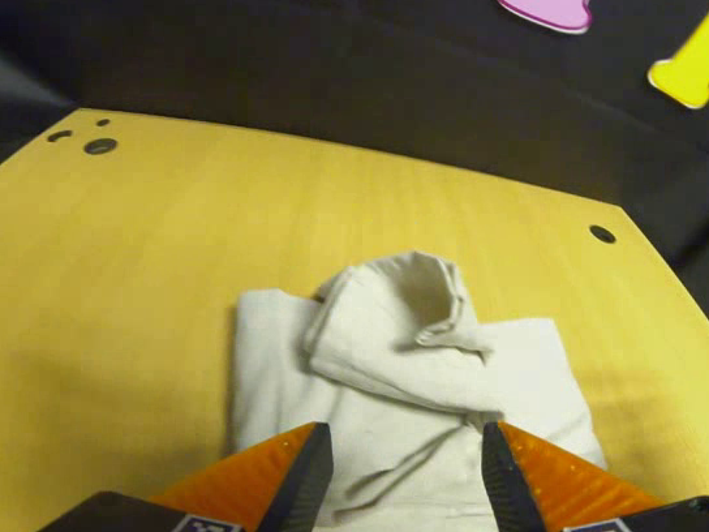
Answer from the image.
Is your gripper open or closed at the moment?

My gripper is open.

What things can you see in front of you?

I can see a folded off-white cloth item on a wooden table, a dark backdrop with a pink and a yellow shape on it, and my gripper's orange and black fingers.

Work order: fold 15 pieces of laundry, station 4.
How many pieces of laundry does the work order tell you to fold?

15 pieces

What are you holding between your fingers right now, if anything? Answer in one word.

Nothing

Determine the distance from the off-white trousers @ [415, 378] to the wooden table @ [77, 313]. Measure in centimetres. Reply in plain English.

My estimate is 29.8 centimeters.

